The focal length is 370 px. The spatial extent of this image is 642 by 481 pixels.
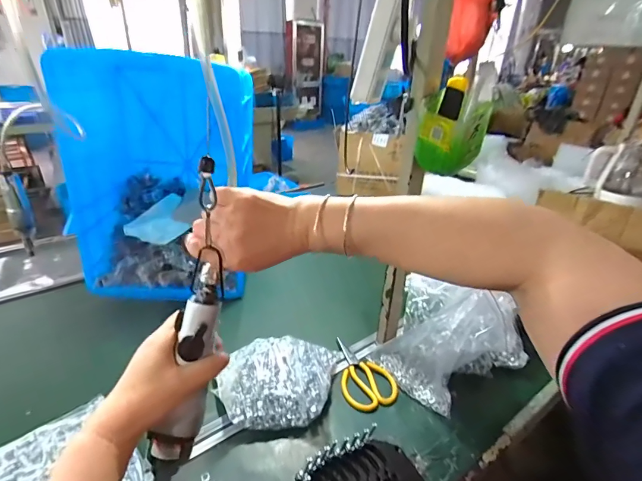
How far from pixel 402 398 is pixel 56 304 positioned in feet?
3.391

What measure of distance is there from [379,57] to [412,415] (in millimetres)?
611

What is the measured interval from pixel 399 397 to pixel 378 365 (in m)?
0.079

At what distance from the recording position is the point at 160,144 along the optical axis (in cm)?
109.7

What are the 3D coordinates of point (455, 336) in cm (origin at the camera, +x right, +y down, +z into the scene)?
(25.8, 18.4, 70.8)

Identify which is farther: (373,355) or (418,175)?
(373,355)

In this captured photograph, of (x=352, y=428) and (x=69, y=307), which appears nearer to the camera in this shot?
(x=352, y=428)

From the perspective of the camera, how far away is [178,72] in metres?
0.970

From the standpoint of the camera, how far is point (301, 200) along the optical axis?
1.170ft

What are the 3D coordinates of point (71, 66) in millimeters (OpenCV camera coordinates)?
(-529, -368, 781)

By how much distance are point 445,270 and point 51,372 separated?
1.219 meters

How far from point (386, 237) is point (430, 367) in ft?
1.596

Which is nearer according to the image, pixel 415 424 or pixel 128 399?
pixel 128 399

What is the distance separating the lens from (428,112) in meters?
0.548

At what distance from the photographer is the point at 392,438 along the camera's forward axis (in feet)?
2.081

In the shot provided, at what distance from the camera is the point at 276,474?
552 mm

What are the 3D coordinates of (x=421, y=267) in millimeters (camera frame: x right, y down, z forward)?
(90, 24, 330)

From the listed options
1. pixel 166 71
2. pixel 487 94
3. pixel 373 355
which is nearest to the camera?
pixel 373 355

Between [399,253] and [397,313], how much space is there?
479 mm

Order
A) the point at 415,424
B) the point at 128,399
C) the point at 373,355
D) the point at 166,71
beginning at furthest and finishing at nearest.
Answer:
1. the point at 166,71
2. the point at 373,355
3. the point at 415,424
4. the point at 128,399

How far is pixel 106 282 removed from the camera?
35.31 inches

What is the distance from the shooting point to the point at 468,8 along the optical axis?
136.3cm

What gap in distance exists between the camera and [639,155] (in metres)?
1.234
